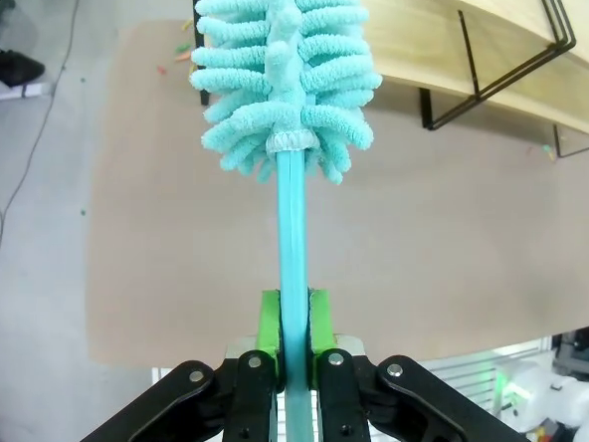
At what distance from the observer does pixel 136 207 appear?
53.3 cm

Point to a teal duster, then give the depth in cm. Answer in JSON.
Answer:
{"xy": [280, 67], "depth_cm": 11.4}

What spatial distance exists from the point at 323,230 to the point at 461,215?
10.78 inches

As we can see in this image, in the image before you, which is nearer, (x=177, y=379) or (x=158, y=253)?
(x=177, y=379)

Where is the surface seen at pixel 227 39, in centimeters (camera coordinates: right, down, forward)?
(-2.5, -6.9, 12.4)

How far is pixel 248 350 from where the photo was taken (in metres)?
0.110

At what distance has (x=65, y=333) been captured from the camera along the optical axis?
4.090 feet

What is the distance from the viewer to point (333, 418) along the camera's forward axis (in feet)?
0.266

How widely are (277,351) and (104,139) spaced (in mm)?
543

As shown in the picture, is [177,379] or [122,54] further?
[122,54]

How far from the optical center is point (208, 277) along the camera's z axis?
1.793 feet

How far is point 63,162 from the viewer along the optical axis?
1292mm

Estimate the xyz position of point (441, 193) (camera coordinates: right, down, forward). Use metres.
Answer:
(0.271, -0.051, 0.631)

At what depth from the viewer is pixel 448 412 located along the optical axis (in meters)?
0.079

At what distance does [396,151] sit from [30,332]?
1.568m

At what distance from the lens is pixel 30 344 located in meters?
1.207

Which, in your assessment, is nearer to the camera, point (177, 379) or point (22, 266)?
point (177, 379)

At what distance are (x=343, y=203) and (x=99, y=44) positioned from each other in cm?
145.1
